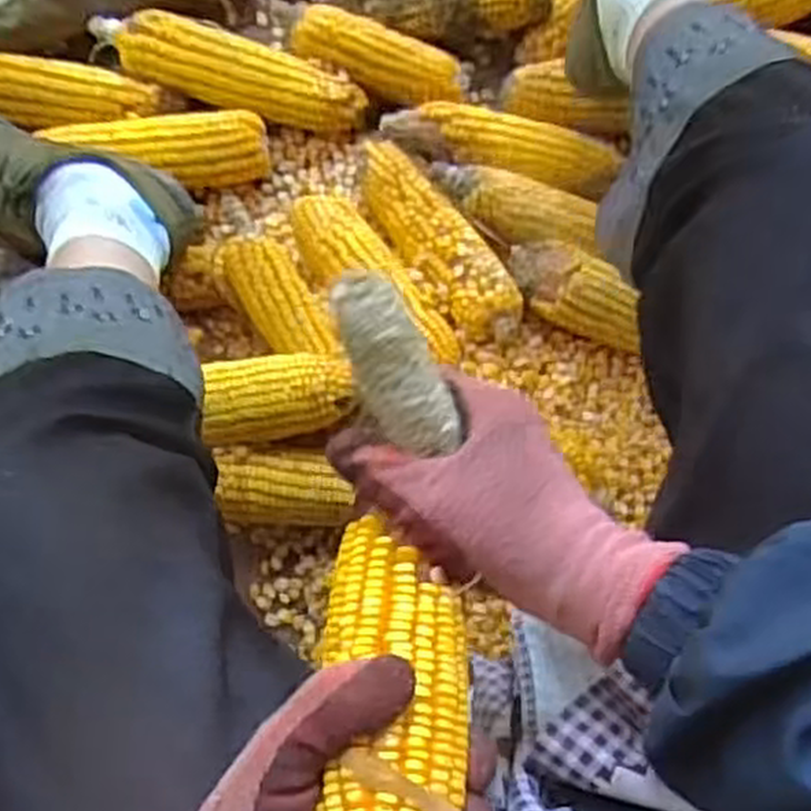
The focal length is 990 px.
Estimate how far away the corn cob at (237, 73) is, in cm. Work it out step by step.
Edges: (107, 25), (365, 122)
Physical span ≈ 22.7 cm
Span in pixels = sqrt((365 - 107)^2 + (122 - 25)^2) = 276 px
Depth = focal length * physical span / span in pixels = 990 * 22.7 / 276 = 81.4 cm
